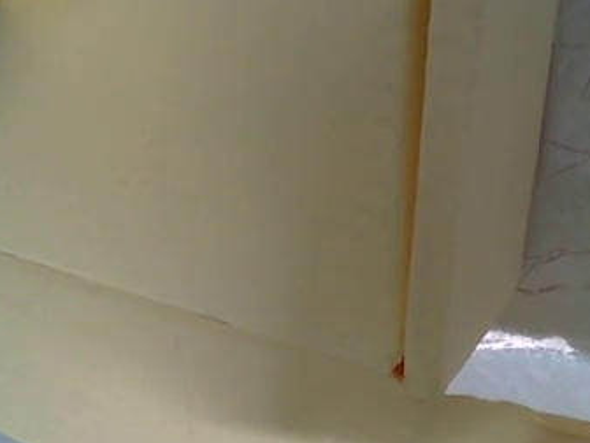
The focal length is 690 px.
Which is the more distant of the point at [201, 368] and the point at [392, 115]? The point at [201, 368]
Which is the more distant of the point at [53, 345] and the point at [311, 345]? The point at [53, 345]
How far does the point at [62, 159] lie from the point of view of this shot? 10.7cm
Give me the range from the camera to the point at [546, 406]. 12.2cm
